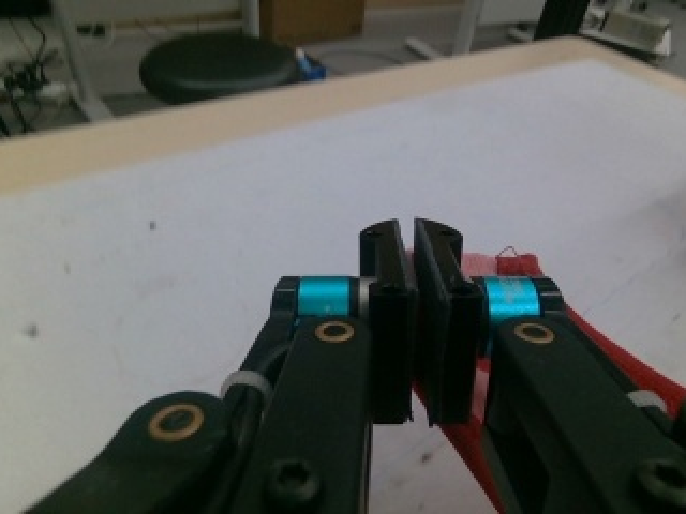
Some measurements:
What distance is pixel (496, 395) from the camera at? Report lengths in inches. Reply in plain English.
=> From the viewpoint of this photo, pixel (496, 395) is 3 in away.
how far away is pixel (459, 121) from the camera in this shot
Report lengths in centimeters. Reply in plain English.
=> Relative to the camera, pixel (459, 121) sits at a depth of 33 cm.
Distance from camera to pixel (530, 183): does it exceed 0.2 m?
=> Yep.
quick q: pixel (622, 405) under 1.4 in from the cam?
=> Nope.
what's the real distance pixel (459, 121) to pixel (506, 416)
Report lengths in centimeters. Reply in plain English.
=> Pixel (459, 121) and pixel (506, 416) are 29 cm apart.
